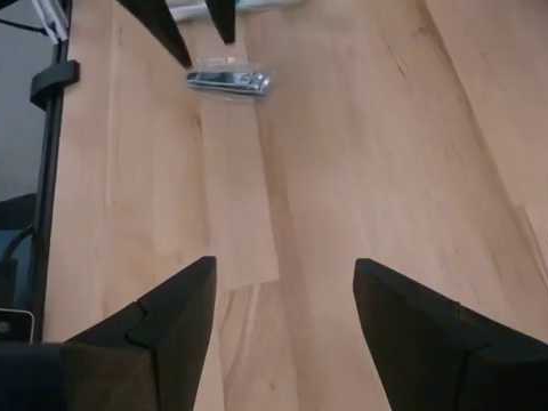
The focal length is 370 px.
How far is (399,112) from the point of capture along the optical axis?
25.0cm

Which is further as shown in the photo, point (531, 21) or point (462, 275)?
point (531, 21)

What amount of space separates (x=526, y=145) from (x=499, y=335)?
0.645 feet

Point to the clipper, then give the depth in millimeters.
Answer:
(227, 81), 294 millimeters

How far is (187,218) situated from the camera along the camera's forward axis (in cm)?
27.1

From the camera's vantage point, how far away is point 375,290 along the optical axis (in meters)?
0.092

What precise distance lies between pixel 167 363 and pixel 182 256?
0.671ft

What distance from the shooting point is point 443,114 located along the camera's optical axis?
24.0 cm

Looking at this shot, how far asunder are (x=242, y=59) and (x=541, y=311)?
0.263 meters

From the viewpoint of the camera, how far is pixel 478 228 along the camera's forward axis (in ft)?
0.697

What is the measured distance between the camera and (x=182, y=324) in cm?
7.1

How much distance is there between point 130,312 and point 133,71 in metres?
0.328

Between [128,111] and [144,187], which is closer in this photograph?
[144,187]

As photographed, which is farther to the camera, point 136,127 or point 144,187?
point 136,127

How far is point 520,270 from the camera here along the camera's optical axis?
0.200m

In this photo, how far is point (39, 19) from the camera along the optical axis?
42.9 centimetres

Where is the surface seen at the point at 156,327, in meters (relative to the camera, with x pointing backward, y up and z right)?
(-0.063, -0.021, -0.020)

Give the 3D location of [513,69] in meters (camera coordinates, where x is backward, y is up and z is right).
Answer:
(-0.237, 0.085, 0.149)
